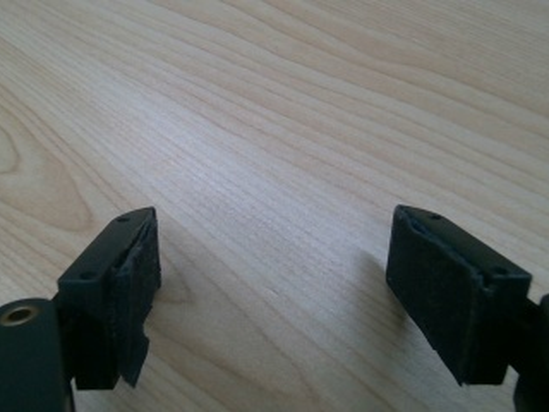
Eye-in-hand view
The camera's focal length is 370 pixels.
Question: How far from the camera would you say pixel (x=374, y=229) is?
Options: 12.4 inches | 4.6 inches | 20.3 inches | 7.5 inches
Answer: 4.6 inches

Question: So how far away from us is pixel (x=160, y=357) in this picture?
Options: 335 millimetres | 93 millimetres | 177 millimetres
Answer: 93 millimetres

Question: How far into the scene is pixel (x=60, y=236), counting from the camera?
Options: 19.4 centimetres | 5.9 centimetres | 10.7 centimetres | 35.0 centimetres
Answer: 10.7 centimetres

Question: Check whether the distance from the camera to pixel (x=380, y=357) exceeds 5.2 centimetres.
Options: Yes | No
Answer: Yes

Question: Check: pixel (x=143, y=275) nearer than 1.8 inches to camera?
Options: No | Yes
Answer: No

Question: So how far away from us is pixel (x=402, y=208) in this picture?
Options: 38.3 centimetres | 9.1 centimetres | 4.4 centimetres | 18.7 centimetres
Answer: 9.1 centimetres

